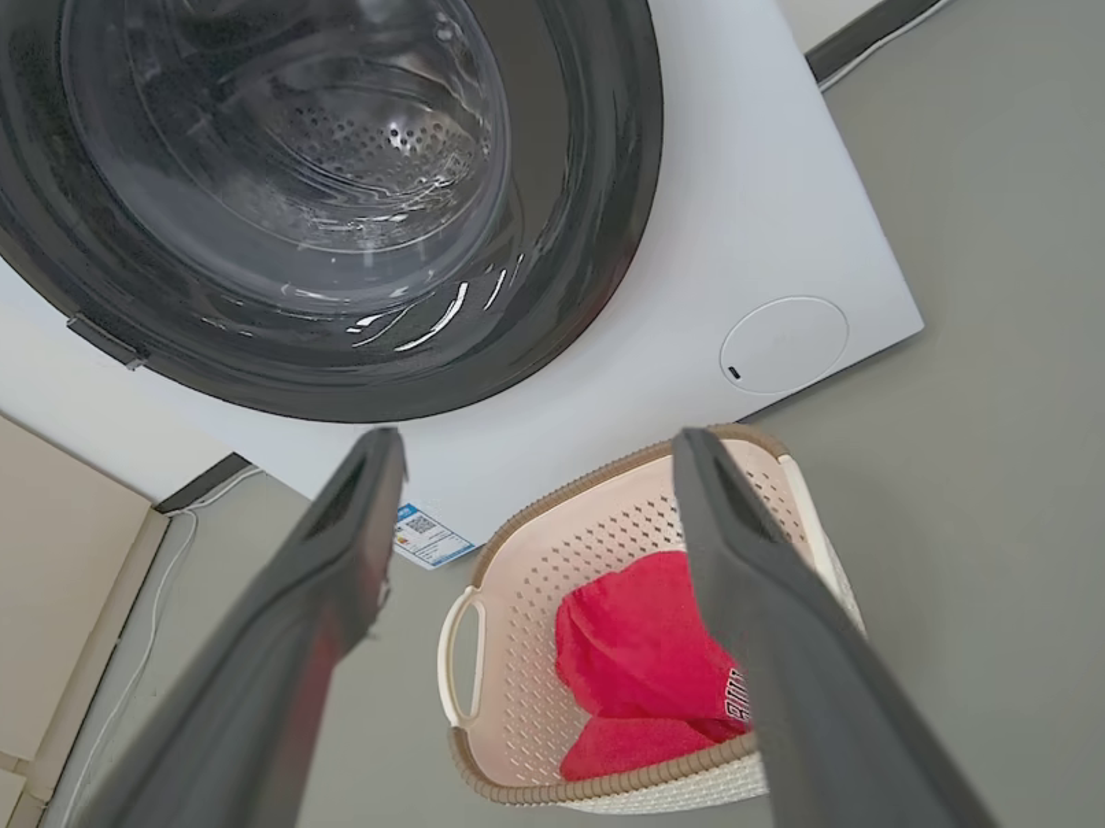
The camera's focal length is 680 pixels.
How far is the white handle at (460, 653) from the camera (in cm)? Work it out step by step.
Real size: about 11.3 cm
Edges: (454, 727), (466, 589)
Apparent size = sqrt((466 - 454)^2 + (727 - 589)^2) = 139 px
Distance from the camera = focal length * real size / apparent size = 680 * 11.3 / 139 = 55.3 cm
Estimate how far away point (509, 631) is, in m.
0.61
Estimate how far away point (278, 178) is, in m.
0.53
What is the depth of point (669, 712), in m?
0.49
